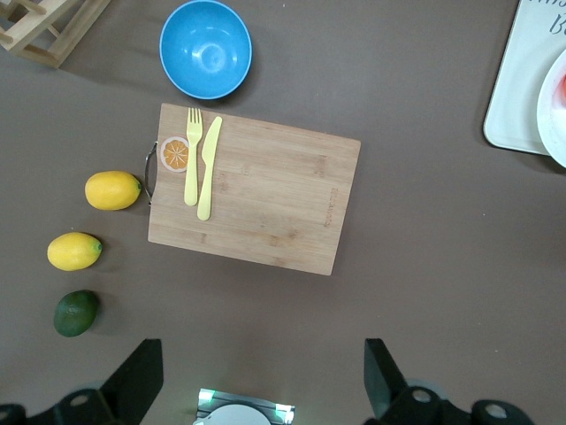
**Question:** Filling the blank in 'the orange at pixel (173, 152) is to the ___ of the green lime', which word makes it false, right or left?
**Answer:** Left.

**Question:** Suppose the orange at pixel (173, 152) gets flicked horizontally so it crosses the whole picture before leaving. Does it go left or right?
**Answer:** Right.

